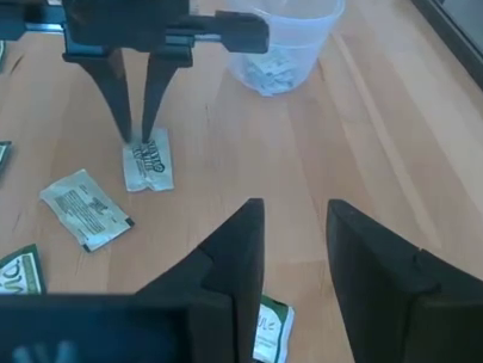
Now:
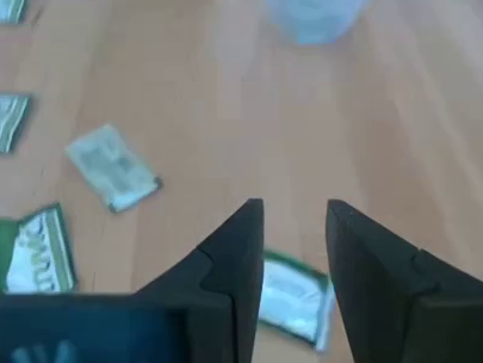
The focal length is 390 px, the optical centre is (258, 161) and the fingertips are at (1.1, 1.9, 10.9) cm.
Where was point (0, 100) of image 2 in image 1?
out of view
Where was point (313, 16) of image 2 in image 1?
[274, 70]
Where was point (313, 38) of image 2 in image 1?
[276, 88]
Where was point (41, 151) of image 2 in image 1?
[17, 196]
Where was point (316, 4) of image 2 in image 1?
[277, 60]
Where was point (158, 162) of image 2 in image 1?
[130, 204]
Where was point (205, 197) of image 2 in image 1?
[175, 235]
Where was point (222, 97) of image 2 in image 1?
[191, 142]
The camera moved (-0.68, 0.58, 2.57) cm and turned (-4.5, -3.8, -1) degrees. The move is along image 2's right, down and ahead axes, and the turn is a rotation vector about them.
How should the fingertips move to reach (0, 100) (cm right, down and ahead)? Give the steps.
In image 1: out of view, so can't triangulate
Depth by eye ≈ 25.4 cm
Right of the camera ≈ -17.0 cm
Down from the camera ≈ -4.0 cm
Offset = (right, down, depth) − fingertips = (-17.0, -4.0, 25.4) − (1.1, 1.9, 10.9) = (-18.1, -5.9, 14.5) cm
Between the fingers? no
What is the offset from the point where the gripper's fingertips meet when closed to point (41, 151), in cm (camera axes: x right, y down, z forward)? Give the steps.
In image 1: (17, 196)
Lens distortion: small, but the point shifts too little to triangulate reliably
Depth by eye ≈ 23.8 cm
Right of the camera ≈ -13.4 cm
Down from the camera ≈ -0.6 cm
Offset = (right, down, depth) − fingertips = (-13.4, -0.6, 23.8) − (1.1, 1.9, 10.9) = (-14.5, -2.5, 12.9) cm
Between the fingers? no
